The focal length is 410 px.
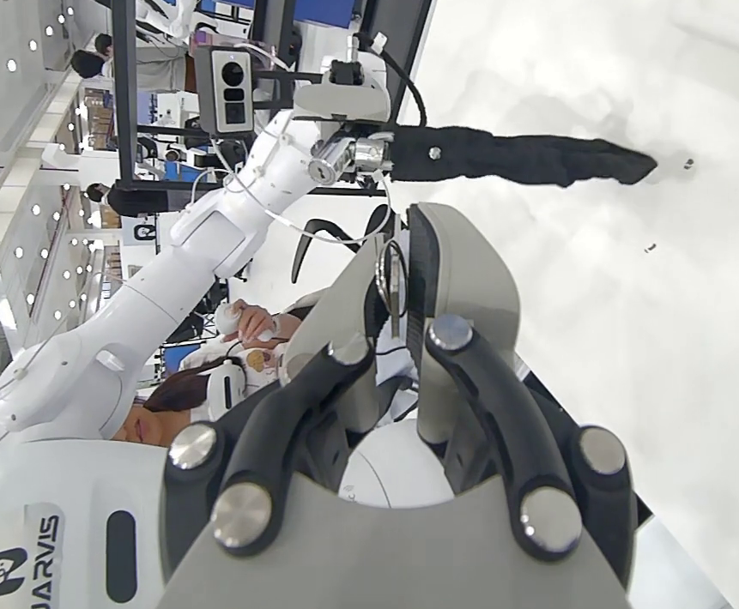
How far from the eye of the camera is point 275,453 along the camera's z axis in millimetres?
72

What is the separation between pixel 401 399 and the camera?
0.933 meters

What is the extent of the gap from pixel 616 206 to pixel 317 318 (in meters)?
0.394

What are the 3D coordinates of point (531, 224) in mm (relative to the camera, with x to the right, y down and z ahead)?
(198, -97, 480)

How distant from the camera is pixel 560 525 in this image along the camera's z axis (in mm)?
59

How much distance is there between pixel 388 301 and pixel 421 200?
605mm

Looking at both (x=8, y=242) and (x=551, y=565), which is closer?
(x=551, y=565)

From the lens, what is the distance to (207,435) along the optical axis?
0.264 ft

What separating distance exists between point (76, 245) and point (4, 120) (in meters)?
1.928

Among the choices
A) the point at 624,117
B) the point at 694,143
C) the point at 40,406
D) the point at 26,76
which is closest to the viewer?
the point at 694,143

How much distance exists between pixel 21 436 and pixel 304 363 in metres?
0.536

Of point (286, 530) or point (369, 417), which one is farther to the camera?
point (369, 417)

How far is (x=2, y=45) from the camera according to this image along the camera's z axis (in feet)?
16.194

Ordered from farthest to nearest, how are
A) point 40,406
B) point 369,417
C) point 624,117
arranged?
point 40,406
point 624,117
point 369,417

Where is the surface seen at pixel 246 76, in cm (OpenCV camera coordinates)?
(-9.9, -17.7, 30.4)

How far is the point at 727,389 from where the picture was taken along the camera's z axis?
315mm

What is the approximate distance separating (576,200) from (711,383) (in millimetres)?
216

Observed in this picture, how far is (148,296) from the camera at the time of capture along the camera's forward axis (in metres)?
0.542

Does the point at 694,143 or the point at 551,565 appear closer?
the point at 551,565

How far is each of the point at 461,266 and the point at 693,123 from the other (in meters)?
0.357

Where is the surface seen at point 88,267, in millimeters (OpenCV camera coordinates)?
(-3709, -495, 5651)

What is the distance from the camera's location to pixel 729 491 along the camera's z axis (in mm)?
325

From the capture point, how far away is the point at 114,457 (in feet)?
1.378
